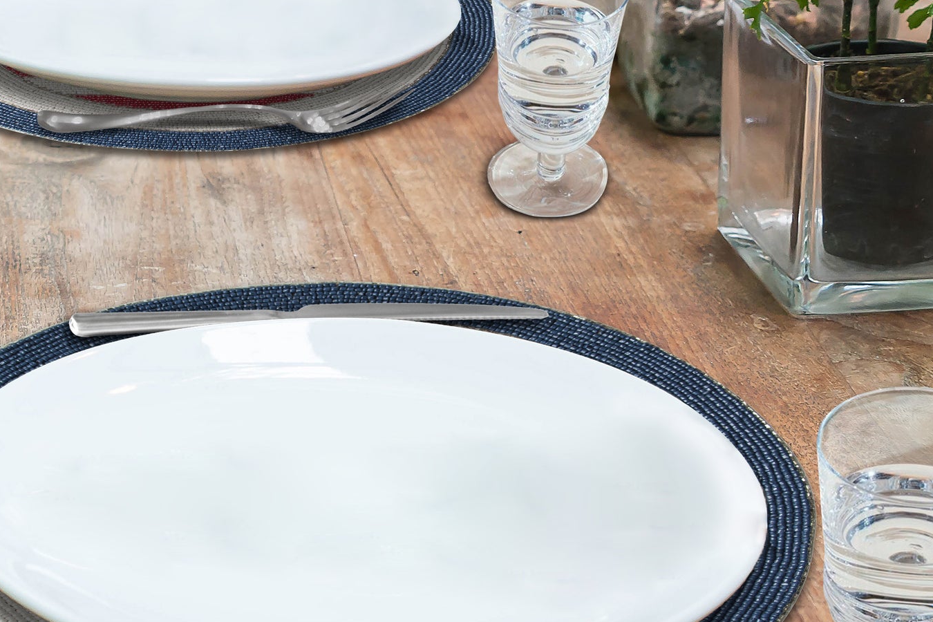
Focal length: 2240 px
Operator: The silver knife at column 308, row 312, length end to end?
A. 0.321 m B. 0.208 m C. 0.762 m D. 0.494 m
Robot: B
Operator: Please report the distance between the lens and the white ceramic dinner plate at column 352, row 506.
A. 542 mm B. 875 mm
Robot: B
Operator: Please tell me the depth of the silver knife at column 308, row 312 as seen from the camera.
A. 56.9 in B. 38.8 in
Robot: B
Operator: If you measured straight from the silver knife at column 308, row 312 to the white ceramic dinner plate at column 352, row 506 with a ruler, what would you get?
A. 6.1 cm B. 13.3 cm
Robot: B
